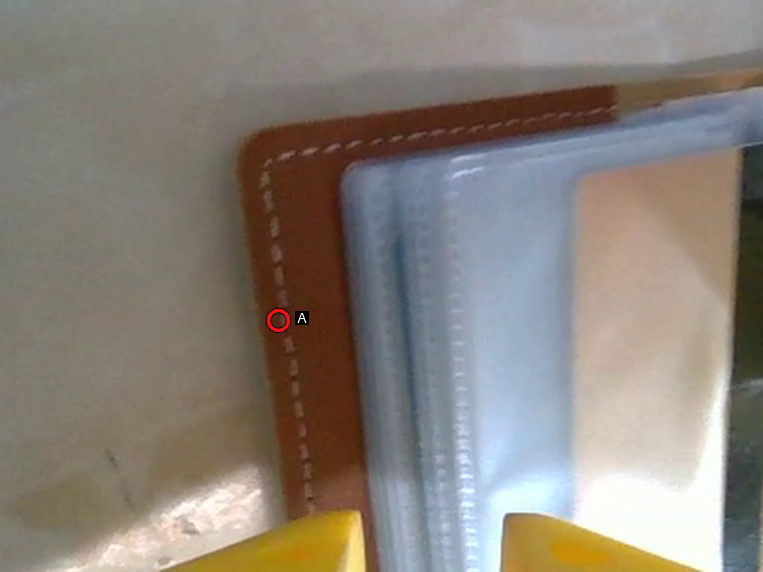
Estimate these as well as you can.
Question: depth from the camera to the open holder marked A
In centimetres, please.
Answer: About 9.6 centimeters.

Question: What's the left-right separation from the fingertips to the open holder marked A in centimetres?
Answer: Left 1.9 centimeters.

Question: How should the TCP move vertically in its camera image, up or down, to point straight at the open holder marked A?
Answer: Up.

